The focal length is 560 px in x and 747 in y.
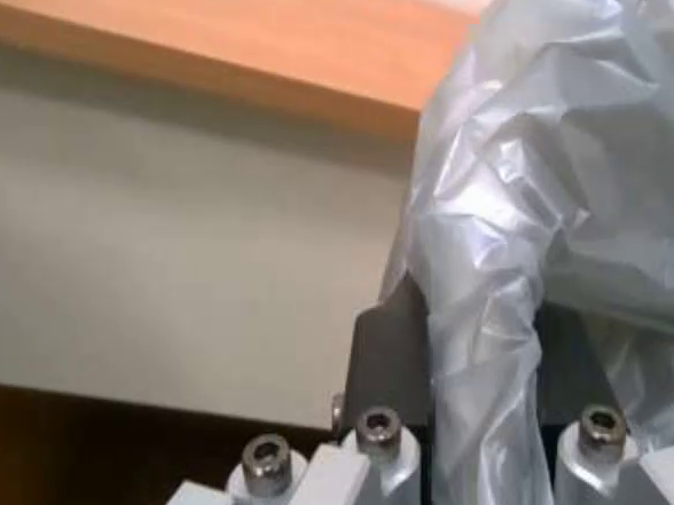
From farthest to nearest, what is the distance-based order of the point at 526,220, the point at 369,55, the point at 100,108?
the point at 369,55 → the point at 100,108 → the point at 526,220

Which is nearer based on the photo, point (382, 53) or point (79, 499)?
point (382, 53)

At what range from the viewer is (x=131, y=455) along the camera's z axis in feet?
1.947

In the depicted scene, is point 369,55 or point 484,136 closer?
point 484,136

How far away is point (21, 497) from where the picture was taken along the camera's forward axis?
0.455 m

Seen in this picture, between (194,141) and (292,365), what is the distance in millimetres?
103

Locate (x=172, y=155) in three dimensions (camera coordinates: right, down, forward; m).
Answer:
(-0.073, -0.033, 0.267)

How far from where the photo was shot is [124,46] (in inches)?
9.40

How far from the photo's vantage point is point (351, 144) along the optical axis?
26.2 cm

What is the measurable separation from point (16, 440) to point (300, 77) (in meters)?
0.329

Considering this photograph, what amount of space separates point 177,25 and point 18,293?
126 millimetres

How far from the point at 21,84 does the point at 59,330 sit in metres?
0.094

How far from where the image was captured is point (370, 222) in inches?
11.04

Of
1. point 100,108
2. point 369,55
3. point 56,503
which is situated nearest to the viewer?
point 100,108

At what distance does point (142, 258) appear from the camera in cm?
28.6

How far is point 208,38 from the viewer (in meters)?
0.262

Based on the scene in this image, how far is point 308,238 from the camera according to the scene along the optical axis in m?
0.283

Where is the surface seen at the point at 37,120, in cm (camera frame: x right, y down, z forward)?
(-12.8, -4.2, 26.1)

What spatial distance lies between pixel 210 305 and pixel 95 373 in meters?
0.069

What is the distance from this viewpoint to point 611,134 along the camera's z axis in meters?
0.124

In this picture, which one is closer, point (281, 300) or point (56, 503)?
point (281, 300)

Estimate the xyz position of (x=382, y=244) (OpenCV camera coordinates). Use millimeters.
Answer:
(24, -3, 285)
